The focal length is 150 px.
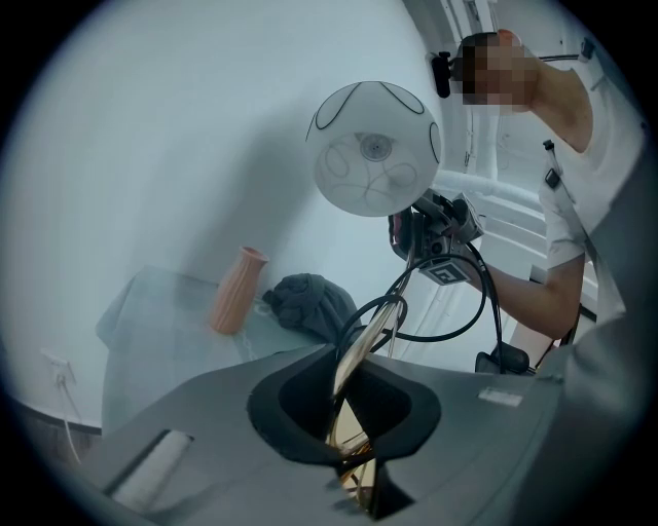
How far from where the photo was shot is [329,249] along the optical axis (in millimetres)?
513

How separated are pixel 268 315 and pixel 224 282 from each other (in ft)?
0.466

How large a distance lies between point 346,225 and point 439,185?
1133 mm

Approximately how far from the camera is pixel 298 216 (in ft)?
1.315

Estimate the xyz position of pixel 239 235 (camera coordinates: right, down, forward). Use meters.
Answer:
(-0.197, -0.060, 0.301)

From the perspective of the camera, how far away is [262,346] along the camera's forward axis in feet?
0.683

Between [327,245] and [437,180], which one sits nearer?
[327,245]

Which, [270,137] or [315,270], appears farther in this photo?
[315,270]

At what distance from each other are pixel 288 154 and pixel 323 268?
1.142 feet

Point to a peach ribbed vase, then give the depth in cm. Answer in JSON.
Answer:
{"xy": [238, 290], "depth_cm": 18.1}

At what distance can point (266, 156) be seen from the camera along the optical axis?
0.964 feet

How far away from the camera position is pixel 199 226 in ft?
0.799

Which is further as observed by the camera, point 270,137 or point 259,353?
point 270,137

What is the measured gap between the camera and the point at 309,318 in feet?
0.972

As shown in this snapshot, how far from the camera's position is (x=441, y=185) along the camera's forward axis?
1.059m

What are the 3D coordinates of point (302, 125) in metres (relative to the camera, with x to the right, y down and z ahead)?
(-0.072, -0.352, 0.316)

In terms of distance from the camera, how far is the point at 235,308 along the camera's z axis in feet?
0.609

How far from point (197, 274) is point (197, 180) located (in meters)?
0.185
